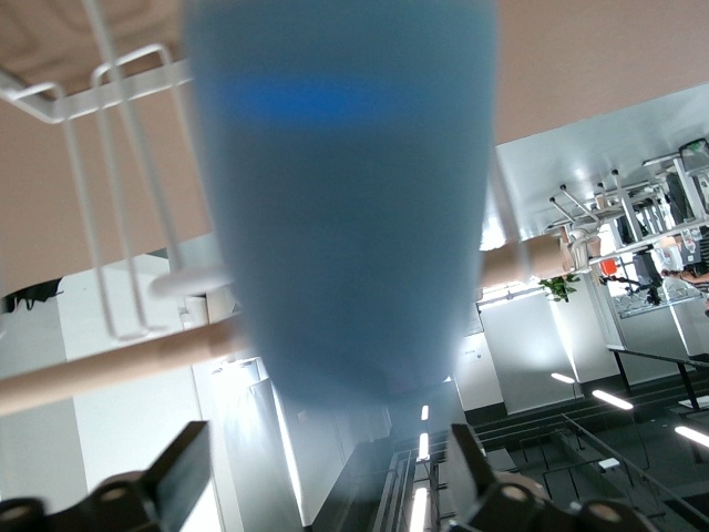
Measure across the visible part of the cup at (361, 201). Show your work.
Real size ~ 7.7 cm
Edge pixels: (213, 201), (484, 201)
Size in pixels = 484 - 213 = 271 px
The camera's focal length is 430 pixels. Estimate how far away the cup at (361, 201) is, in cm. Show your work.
Distance = focal length * real size / size in pixels = 430 * 7.7 / 271 = 12.2 cm
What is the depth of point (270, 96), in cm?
10.3
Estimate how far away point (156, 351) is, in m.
0.158
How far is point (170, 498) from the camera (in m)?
0.119
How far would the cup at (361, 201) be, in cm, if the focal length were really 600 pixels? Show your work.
Distance = focal length * real size / size in pixels = 600 * 7.7 / 271 = 17.0 cm
